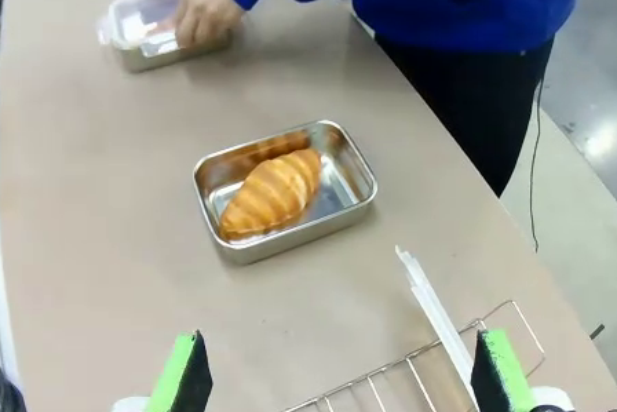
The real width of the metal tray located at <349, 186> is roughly 0.13 m.
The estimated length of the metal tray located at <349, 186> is 0.19 m.
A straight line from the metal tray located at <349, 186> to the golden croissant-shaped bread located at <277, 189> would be 0.10 m long.
